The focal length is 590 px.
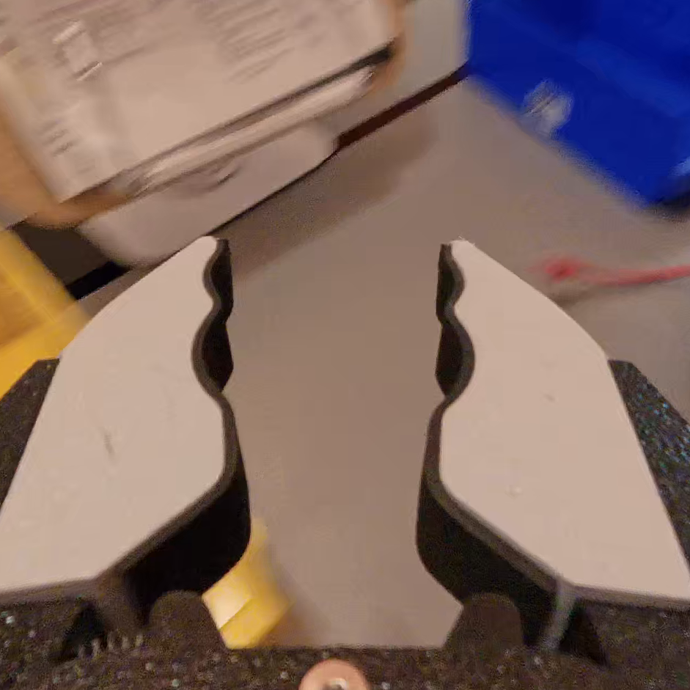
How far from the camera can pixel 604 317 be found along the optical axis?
1.426 ft

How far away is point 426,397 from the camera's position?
1.293ft

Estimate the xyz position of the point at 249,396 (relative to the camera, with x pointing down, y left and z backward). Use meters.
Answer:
(0.032, 0.063, -0.394)

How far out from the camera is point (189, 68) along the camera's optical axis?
0.371 metres

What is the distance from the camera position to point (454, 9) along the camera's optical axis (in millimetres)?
738

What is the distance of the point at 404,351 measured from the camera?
41.5 cm

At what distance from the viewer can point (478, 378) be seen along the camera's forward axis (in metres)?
0.088

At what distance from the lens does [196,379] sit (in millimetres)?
87

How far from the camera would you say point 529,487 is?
0.073 meters

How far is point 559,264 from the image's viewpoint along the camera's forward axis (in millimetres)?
459
